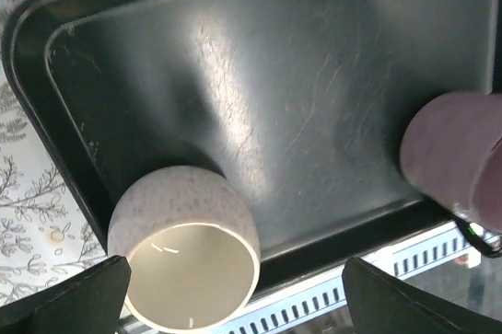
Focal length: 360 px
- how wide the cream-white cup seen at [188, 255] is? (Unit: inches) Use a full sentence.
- Width-wise, the cream-white cup seen at [188, 255] comes in at 3.9 in.
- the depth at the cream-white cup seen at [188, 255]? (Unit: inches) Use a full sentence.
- The depth of the cream-white cup seen at [188, 255] is 10.5 in.
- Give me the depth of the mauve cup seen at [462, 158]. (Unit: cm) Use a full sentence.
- Along the camera's viewing axis, the mauve cup seen at [462, 158] is 22.8 cm out.
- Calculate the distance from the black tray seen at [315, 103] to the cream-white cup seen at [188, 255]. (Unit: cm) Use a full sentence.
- A straight line from the black tray seen at [315, 103] to the cream-white cup seen at [188, 255] would be 14.6 cm long.
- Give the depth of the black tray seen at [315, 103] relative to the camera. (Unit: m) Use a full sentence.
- In this image, the depth of the black tray seen at [315, 103] is roughly 0.262 m.
